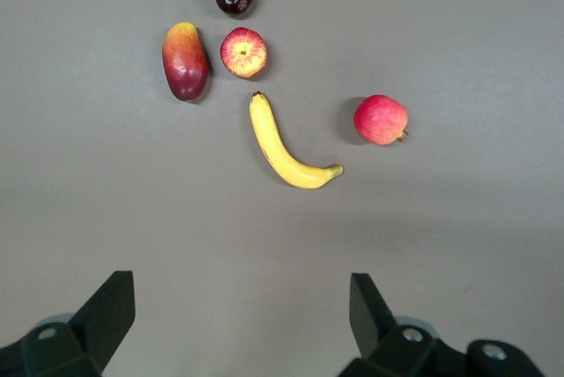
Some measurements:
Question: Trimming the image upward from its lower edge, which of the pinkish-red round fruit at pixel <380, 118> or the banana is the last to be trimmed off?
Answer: the pinkish-red round fruit

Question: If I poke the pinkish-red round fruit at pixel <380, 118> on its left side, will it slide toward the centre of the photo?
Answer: no

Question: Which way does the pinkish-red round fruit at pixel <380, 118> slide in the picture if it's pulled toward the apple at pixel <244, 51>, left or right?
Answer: left

